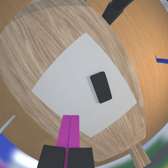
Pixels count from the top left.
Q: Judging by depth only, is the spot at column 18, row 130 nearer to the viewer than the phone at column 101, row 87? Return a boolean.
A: False
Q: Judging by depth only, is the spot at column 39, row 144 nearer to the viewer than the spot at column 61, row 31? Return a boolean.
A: False
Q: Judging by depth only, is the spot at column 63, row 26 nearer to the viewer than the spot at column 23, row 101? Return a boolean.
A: True
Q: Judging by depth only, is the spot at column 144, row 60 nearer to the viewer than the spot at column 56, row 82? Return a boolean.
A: False
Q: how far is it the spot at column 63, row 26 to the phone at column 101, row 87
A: 35 centimetres.
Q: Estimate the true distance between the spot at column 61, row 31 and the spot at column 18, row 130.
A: 286 centimetres.
